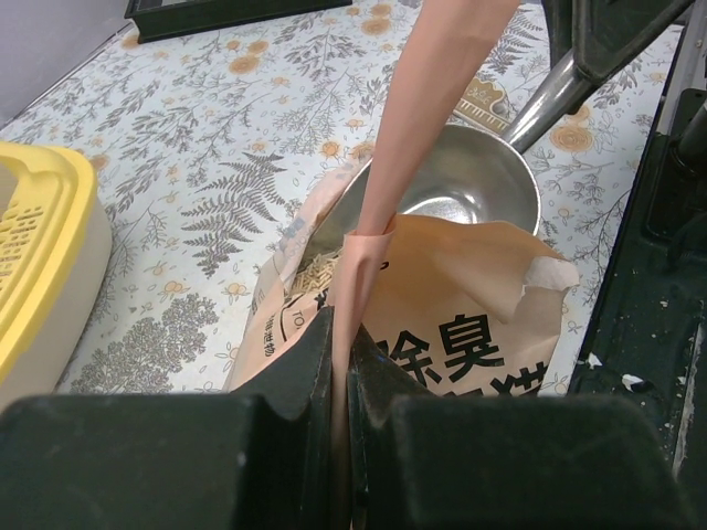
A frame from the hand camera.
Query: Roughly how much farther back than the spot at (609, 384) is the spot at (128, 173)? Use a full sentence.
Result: With the spot at (609, 384) set to zero depth, the spot at (128, 173) sits at 6.9 in.
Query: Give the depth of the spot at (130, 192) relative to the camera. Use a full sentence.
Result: From the lens, the spot at (130, 192) is about 18.1 in away.
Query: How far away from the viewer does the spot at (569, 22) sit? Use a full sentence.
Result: From the viewpoint of this photo, the spot at (569, 22) is 8.4 in away.
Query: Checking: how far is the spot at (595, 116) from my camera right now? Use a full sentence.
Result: The spot at (595, 116) lies at roughly 17.2 in from the camera.
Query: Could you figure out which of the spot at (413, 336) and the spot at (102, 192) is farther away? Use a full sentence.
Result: Between the spot at (413, 336) and the spot at (102, 192), the more distant from the lens is the spot at (102, 192).
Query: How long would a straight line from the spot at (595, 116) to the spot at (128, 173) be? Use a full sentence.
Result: A straight line from the spot at (595, 116) to the spot at (128, 173) would be 19.6 in long.
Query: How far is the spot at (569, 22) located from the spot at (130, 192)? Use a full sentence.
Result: The real-world distance between the spot at (569, 22) and the spot at (130, 192) is approximately 16.6 in.
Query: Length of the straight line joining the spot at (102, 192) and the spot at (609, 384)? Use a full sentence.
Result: Taking depth into account, the spot at (102, 192) and the spot at (609, 384) are 19.8 in apart.
